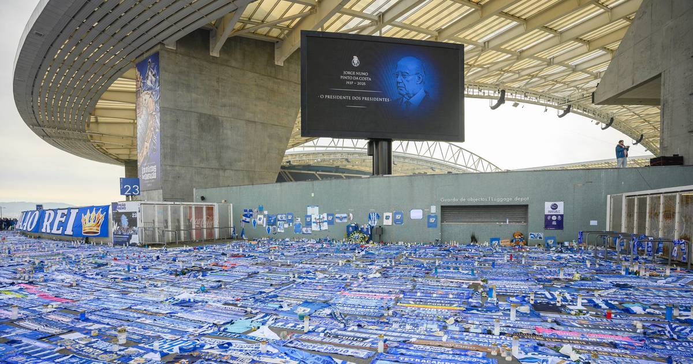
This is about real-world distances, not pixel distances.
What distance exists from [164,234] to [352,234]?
8466 mm

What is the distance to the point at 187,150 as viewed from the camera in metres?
21.9

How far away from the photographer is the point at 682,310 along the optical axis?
5.42 m

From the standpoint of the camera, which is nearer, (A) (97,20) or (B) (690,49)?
(B) (690,49)

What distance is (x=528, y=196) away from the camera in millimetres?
13875

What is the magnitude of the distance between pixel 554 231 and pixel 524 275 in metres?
6.46

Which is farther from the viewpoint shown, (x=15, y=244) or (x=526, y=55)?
(x=526, y=55)

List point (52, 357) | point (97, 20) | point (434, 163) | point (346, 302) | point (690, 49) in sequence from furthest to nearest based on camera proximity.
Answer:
point (434, 163) > point (97, 20) > point (690, 49) > point (346, 302) > point (52, 357)

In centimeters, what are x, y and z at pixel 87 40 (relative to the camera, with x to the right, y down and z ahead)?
(-1253, -686, 1788)

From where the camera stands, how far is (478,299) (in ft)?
20.3

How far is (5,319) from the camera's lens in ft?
17.7

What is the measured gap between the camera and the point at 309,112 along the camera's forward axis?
14.8 m

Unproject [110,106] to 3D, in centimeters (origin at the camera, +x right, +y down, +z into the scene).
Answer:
(-2414, -771, 3781)

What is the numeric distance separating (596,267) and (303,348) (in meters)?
8.30

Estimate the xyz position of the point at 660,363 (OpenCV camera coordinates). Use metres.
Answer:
(3.08, 1.78, 3.62)

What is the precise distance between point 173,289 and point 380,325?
4.50 m

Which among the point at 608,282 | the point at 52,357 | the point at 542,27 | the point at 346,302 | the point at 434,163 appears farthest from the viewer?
the point at 434,163

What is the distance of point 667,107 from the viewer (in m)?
13.2

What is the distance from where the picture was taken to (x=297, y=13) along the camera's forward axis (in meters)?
22.0

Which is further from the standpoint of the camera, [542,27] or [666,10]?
[542,27]

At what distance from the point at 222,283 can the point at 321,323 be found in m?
3.63

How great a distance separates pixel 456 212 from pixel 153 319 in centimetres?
1198

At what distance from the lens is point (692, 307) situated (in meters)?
5.12
